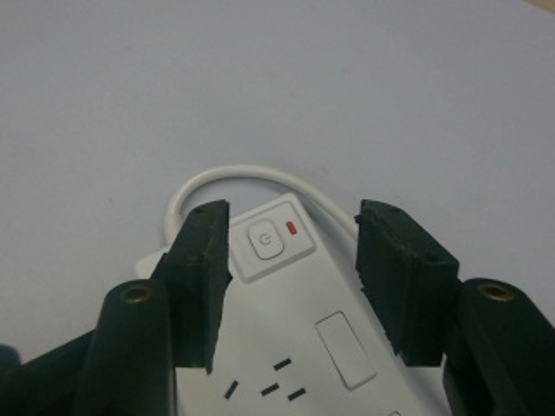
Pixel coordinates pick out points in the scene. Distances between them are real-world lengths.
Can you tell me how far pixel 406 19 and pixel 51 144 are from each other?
0.851 feet

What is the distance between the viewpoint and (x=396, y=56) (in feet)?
0.866

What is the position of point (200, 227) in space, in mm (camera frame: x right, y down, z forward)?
(-18, 5, 89)

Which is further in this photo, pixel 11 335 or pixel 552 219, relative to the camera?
pixel 552 219

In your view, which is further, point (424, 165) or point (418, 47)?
point (418, 47)

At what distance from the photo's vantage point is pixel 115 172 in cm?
21.7

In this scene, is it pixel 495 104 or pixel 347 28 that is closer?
pixel 495 104

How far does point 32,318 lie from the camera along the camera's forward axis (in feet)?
0.596

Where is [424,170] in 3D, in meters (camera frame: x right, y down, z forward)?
(0.086, -0.022, 0.226)

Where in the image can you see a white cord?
(241, 172)

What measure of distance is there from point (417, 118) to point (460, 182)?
0.049m

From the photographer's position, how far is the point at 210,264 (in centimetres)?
7.7

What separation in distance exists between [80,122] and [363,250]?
0.205m

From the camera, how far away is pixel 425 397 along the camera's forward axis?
0.176 meters

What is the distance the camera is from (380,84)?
0.253m

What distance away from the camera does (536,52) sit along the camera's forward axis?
269mm

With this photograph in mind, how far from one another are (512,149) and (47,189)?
278mm

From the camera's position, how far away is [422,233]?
3.39 inches
